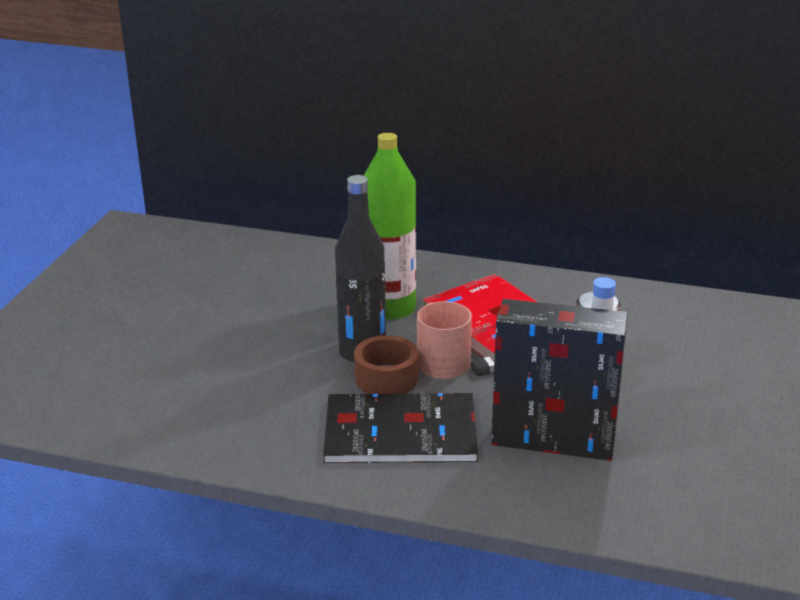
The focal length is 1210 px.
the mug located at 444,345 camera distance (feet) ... 6.0
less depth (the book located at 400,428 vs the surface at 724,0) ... book located at 400,428
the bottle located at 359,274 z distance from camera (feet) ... 6.0
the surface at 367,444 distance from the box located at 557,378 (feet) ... 0.9
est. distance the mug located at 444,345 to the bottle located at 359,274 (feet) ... 0.6
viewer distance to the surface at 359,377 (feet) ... 6.0
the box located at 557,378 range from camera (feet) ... 5.4
